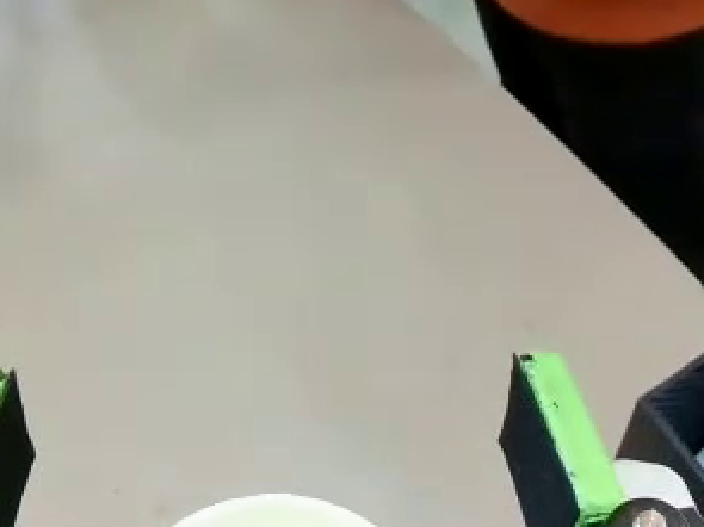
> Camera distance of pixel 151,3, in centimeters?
approx. 68.1 centimeters
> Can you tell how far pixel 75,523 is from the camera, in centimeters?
approx. 40.6 centimeters
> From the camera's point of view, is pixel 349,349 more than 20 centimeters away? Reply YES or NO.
YES
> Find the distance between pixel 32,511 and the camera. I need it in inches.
approx. 16.2 inches
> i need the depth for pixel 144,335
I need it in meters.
approx. 0.475 meters
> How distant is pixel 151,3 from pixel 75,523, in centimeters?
approx. 44.4 centimeters
